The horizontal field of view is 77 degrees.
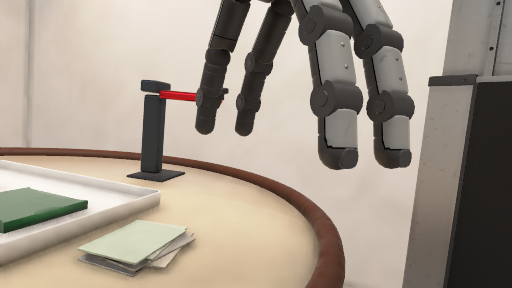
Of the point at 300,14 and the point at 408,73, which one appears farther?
the point at 408,73

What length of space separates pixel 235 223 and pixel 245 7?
15.52 inches

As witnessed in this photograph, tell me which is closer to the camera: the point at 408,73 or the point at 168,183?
the point at 168,183

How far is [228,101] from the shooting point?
6.261ft

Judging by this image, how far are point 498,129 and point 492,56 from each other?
0.330ft

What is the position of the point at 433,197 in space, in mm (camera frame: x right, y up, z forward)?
(277, -84, 502)

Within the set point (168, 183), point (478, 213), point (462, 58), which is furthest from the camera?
point (168, 183)

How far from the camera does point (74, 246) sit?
1.322 feet

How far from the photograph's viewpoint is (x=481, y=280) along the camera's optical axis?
44.2 centimetres

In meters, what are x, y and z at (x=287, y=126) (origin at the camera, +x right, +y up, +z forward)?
(0.180, 0.100, 1.835)

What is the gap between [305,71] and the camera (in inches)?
70.46

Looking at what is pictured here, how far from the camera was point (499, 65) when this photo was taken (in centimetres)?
43.6

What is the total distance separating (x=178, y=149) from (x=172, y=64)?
0.526 m

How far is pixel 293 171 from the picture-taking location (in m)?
1.845

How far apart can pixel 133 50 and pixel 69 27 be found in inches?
20.04

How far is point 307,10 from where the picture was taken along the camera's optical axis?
0.142 m

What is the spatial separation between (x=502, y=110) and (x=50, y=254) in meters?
0.597

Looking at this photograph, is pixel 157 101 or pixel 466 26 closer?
pixel 466 26

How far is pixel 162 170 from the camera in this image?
2.930 ft

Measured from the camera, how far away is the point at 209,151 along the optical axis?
6.429ft

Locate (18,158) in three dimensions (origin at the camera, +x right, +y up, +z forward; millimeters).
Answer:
(-673, -41, 909)

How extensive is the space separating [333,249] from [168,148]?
68.53 inches

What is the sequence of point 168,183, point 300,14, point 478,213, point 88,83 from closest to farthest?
point 300,14
point 478,213
point 168,183
point 88,83
